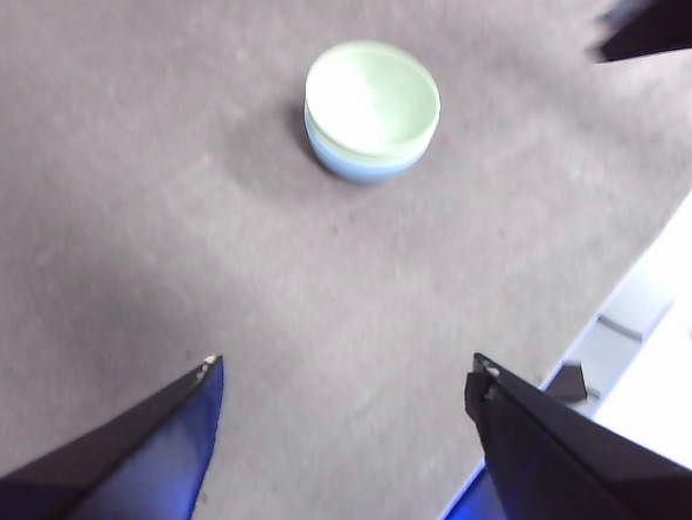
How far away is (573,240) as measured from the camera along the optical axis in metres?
0.606

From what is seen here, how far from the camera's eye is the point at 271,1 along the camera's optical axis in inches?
28.47

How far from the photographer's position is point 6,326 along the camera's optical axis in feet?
1.589

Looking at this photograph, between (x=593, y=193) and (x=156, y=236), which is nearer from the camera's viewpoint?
(x=156, y=236)

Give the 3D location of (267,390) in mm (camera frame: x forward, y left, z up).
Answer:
(485, 71, -118)

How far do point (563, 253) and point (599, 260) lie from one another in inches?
1.59

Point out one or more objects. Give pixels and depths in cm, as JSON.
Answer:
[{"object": "bowls", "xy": [372, 110], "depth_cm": 65.2}]

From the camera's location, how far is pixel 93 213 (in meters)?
0.546

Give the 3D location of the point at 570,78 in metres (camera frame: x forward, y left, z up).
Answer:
(0.729, -0.303, 0.244)

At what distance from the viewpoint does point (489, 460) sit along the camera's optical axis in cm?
11.8

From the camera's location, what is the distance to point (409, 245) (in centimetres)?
57.6

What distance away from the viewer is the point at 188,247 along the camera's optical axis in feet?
1.774

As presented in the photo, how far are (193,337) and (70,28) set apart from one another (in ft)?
1.406

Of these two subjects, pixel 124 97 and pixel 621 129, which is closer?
pixel 124 97

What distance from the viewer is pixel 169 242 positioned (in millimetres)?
541

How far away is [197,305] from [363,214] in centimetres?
20.0

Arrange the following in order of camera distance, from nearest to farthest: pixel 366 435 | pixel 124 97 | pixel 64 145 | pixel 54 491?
pixel 54 491, pixel 366 435, pixel 64 145, pixel 124 97

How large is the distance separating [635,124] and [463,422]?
0.471 meters
